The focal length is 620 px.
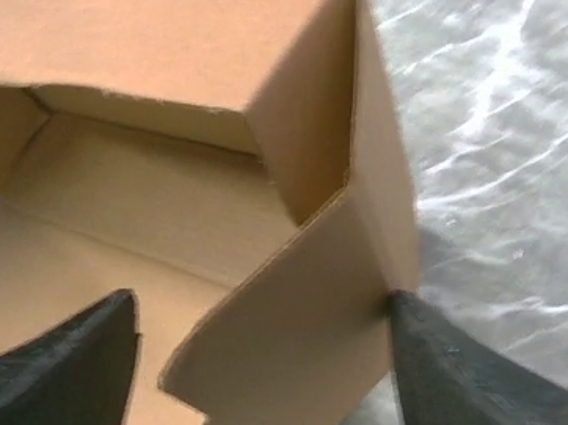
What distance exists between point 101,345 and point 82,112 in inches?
6.88

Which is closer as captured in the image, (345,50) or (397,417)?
(345,50)

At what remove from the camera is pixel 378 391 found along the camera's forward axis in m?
0.208

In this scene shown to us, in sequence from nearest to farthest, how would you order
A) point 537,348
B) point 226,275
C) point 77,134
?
1. point 537,348
2. point 226,275
3. point 77,134

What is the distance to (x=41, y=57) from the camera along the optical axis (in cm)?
15.3

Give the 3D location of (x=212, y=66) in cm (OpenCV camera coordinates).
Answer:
(-1.5, -3.1, 13.4)

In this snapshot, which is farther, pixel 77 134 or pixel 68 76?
pixel 77 134

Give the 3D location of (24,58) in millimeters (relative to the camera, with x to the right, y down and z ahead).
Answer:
(-65, -38, 154)

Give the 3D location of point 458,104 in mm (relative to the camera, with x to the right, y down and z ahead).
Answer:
(68, -42, 241)

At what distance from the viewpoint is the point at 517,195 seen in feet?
0.728

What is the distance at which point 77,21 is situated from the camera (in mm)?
156

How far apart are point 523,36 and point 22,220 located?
0.721 ft

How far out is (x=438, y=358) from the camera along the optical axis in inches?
3.95

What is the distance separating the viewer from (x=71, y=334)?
0.109 metres

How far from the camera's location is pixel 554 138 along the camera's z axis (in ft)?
0.743

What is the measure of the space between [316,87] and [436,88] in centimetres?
11.9

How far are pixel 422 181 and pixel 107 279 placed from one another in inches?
5.03

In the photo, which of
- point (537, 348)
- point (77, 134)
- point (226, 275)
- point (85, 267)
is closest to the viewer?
point (537, 348)

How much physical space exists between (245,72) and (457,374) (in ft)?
0.242

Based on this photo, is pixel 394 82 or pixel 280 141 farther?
pixel 394 82

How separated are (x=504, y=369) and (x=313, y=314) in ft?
0.180

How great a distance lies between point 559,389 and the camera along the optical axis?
0.281 ft

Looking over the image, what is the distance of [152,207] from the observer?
246 millimetres
